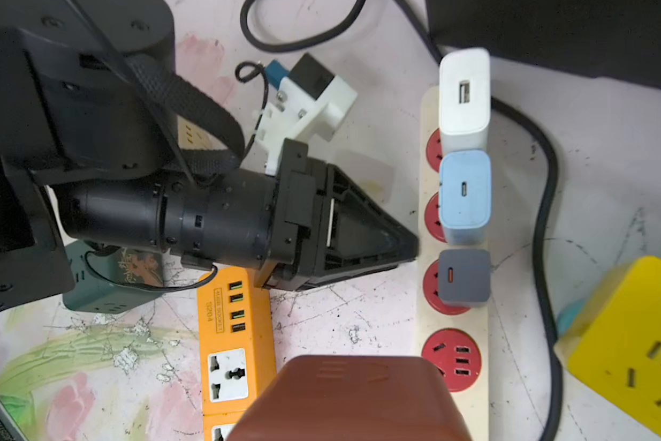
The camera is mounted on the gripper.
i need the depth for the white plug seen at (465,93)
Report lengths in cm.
19 centimetres

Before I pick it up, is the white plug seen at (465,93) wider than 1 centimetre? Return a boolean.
true

